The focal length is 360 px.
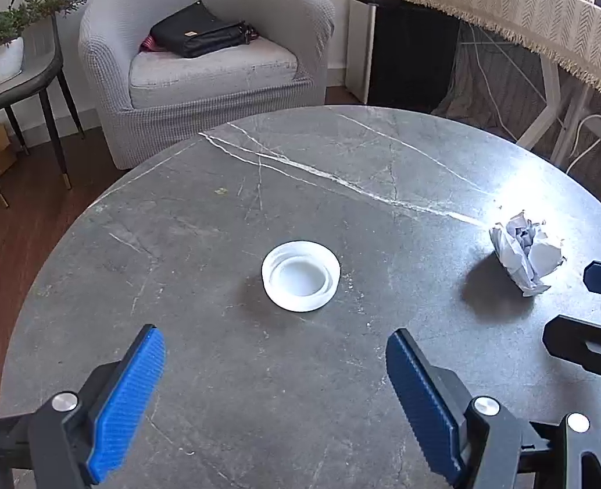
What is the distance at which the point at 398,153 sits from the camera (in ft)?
0.94

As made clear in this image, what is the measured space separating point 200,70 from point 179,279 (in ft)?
2.78

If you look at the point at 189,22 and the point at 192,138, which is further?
the point at 189,22

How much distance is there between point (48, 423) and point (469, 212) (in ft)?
0.86

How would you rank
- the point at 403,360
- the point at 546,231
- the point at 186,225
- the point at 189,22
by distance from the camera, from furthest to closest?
the point at 189,22 > the point at 186,225 > the point at 546,231 > the point at 403,360

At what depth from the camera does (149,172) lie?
10.29 inches

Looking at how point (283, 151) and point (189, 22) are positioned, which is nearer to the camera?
point (283, 151)

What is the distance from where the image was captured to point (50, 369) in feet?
0.48

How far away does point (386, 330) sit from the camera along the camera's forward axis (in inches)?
6.86

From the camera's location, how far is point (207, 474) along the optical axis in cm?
12.2

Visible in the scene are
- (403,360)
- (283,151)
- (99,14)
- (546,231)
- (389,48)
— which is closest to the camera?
(403,360)

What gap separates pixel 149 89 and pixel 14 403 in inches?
34.81

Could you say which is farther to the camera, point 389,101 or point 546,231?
point 389,101

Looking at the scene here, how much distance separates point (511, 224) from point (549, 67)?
1.01m

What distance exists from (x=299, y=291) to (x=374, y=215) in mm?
82

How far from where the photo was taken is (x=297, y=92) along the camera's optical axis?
994mm

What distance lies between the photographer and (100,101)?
788 millimetres

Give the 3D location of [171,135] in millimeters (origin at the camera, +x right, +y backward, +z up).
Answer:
(-363, -937, 309)

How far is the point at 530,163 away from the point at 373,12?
48.23 inches

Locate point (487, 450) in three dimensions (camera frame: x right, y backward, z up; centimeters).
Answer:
(4.0, -5.8, -4.3)

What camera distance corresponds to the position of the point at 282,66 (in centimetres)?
92.6

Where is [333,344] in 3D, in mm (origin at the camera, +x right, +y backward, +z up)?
(17, -169, -49)

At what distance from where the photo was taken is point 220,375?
155 millimetres
